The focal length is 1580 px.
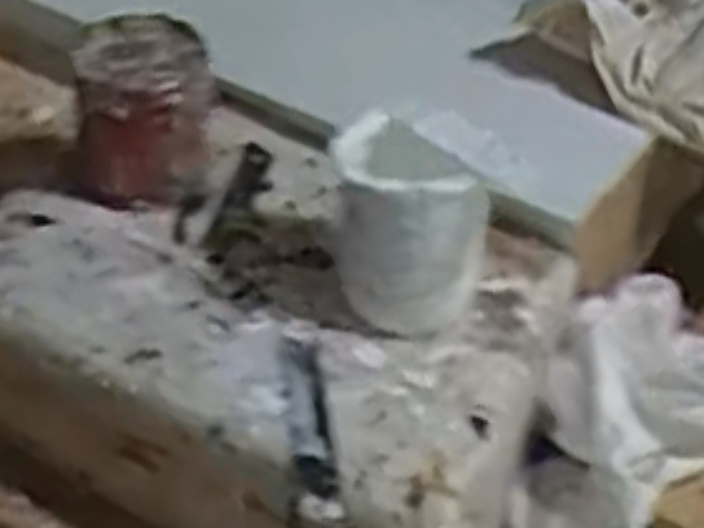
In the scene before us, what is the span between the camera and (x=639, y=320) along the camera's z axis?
79.6cm

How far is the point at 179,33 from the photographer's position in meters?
0.748

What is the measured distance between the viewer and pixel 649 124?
0.790 meters

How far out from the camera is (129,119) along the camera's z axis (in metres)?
0.729

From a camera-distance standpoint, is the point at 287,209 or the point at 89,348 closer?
the point at 89,348

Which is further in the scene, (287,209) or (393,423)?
(287,209)

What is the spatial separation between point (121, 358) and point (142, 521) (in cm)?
8.7

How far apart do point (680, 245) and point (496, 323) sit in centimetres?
22.8

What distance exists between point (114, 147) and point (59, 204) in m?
0.040

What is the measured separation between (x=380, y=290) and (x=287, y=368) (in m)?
0.053

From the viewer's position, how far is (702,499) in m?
0.739

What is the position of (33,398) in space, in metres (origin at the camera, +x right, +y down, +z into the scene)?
(-0.143, 0.060, 0.717)

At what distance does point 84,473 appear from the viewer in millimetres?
725

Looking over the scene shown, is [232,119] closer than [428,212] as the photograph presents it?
No

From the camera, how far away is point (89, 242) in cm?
73.4

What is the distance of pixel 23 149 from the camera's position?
813 millimetres

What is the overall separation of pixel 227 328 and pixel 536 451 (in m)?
0.157

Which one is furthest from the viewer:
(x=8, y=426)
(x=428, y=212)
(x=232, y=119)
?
(x=232, y=119)

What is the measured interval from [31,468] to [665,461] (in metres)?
0.291

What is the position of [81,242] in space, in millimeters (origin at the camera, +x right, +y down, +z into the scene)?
(-125, -10, 733)

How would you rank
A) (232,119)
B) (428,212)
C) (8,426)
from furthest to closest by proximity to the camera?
(232,119) → (8,426) → (428,212)

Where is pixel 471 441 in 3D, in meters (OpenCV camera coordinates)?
(0.051, 0.075, 0.678)

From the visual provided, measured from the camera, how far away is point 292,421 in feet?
2.187
